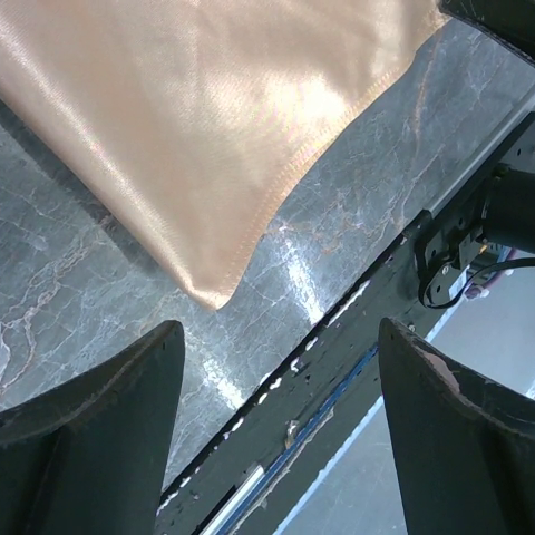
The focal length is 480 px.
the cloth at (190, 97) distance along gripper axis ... 9.1 centimeters
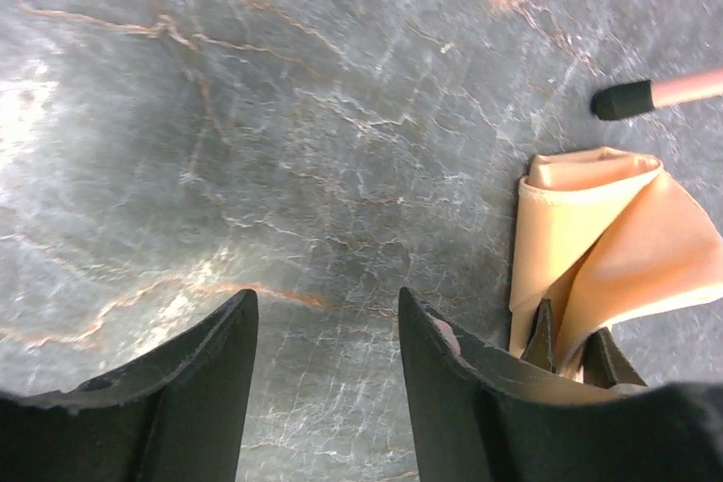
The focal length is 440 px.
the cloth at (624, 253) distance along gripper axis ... 6.7 centimeters
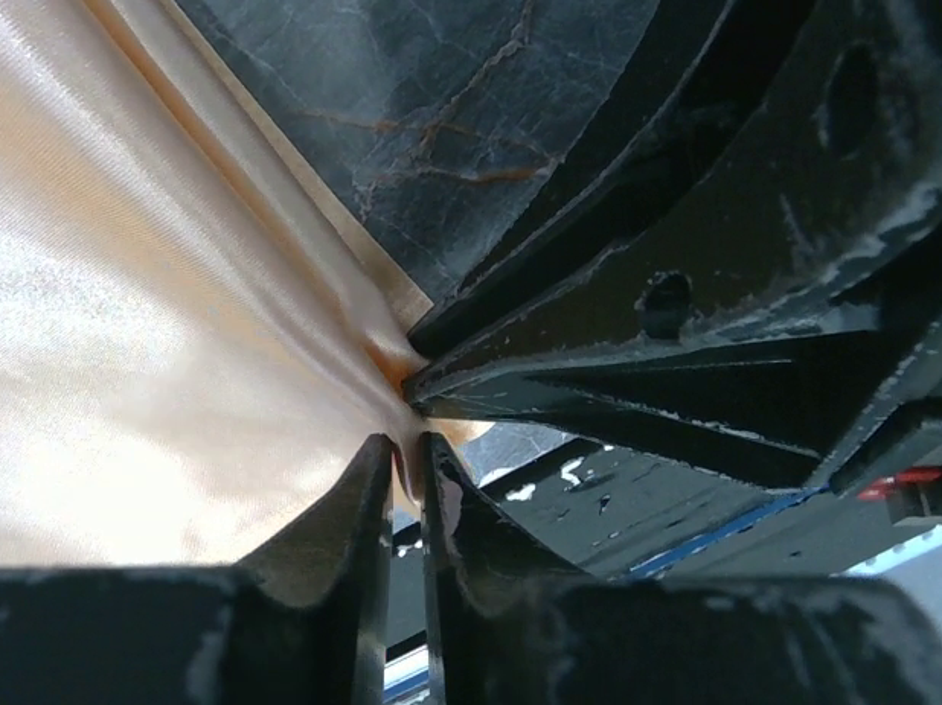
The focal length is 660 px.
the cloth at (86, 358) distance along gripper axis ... 2.0 centimeters
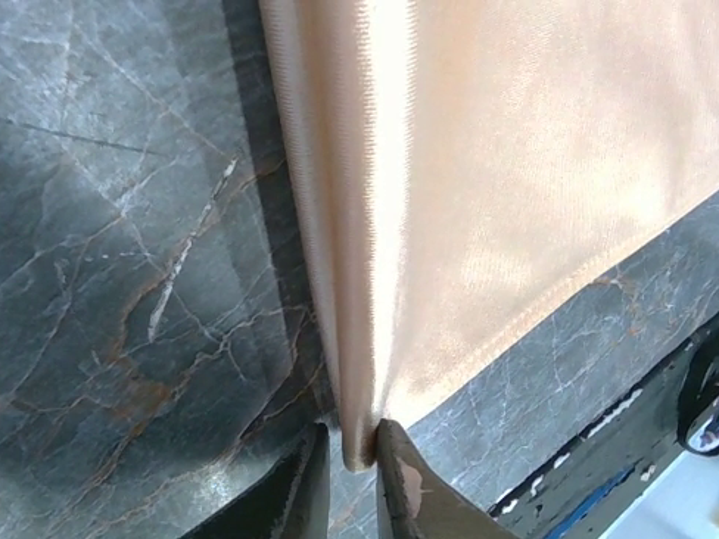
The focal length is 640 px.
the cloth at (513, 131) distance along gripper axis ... 4.9 centimeters
